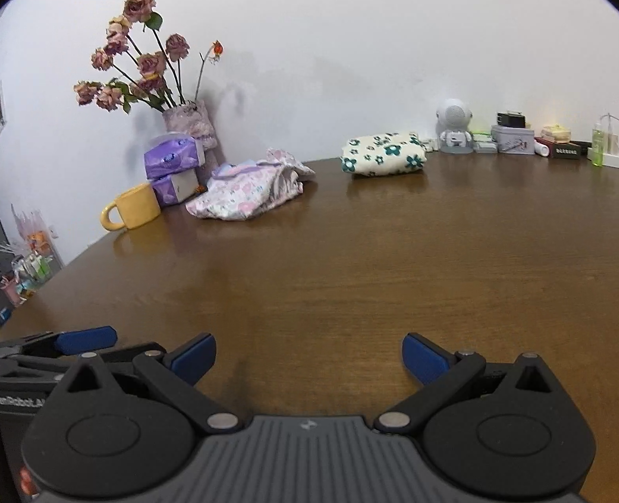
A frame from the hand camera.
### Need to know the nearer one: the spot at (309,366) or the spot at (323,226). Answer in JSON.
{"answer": "spot at (309,366)"}

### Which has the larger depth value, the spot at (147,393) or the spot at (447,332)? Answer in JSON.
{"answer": "spot at (447,332)"}

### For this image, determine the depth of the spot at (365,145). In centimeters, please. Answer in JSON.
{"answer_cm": 51.1}

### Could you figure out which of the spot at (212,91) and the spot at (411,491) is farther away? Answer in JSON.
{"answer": "spot at (212,91)"}

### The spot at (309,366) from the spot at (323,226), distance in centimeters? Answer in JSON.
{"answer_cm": 21.2}

